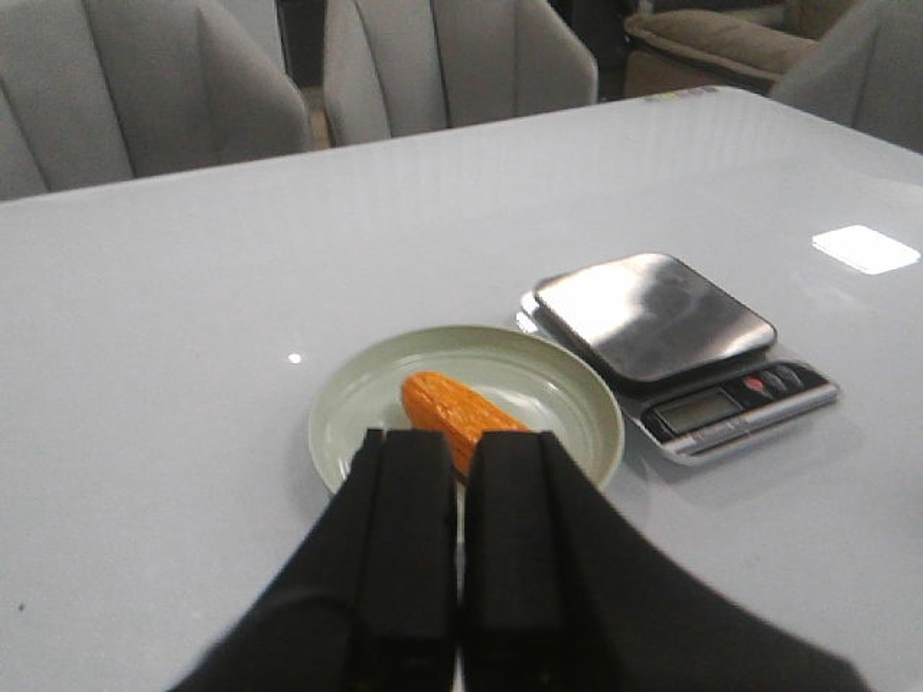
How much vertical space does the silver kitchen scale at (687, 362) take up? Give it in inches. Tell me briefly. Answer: Its top is 1.6 inches up.
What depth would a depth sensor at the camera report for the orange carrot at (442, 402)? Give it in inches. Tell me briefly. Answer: Looks like 17.0 inches.
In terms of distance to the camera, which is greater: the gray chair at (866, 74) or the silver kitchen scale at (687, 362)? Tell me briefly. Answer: The gray chair lies farther out.
